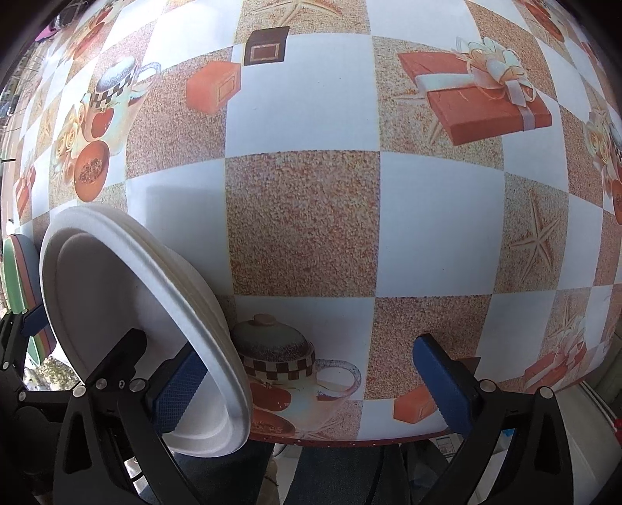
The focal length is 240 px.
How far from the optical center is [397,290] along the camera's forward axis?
0.328ft

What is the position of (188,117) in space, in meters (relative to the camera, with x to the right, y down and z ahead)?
(-0.057, -0.067, 0.083)

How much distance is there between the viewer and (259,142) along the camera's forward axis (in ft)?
0.282

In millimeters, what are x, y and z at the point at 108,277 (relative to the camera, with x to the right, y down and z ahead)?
(-122, 8, 103)

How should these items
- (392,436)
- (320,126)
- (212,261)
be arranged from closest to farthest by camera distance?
(320,126) → (212,261) → (392,436)

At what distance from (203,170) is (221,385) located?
0.278 ft

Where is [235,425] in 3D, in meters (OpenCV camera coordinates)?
(-0.026, 0.054, 0.064)

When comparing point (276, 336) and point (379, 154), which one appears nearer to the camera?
point (379, 154)

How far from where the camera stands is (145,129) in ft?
0.279

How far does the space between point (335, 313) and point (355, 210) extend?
46 mm

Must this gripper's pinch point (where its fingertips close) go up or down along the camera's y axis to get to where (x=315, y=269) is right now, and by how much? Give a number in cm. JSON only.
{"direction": "up", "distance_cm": 3.4}

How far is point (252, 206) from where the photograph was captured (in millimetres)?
95

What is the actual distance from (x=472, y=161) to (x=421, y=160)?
0.084 feet

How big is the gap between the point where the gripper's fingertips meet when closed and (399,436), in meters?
0.106

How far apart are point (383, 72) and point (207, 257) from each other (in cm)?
11.4

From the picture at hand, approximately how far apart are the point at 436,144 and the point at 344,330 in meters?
0.093

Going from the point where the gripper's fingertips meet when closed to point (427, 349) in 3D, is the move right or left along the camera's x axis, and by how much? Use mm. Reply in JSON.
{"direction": "right", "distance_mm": 50}

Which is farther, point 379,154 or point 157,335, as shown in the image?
point 157,335

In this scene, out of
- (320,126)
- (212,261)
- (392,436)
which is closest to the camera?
(320,126)

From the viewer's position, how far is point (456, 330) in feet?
0.345

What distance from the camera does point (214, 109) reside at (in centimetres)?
8.2

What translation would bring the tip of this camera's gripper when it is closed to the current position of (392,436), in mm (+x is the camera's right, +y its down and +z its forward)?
(55, 85, 1)

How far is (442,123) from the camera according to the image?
77mm

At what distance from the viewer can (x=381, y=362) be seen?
113mm

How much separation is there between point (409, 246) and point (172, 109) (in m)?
0.128

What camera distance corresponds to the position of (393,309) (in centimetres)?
10.3

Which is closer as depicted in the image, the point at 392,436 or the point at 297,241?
the point at 297,241
